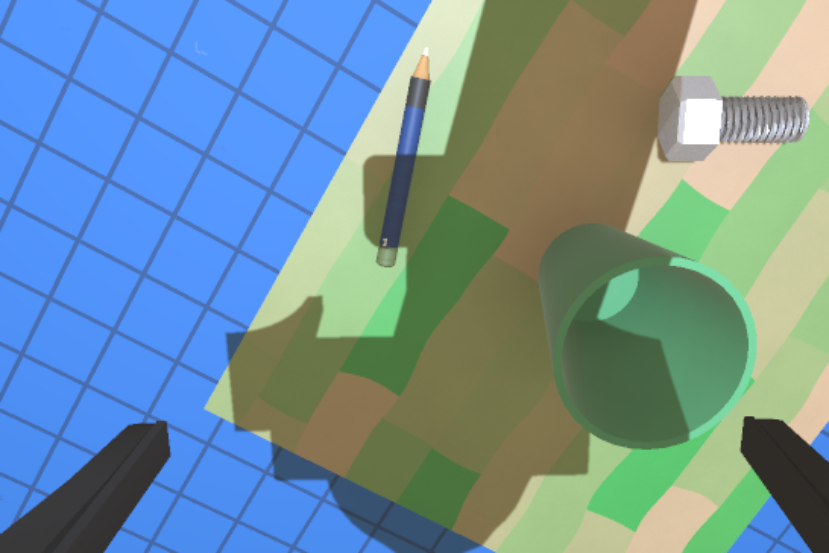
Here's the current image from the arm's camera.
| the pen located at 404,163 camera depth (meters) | 0.332 |
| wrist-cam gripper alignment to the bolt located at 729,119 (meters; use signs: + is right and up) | [0.115, 0.029] |
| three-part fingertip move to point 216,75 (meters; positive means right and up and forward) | [-0.102, 0.046, 0.232] |
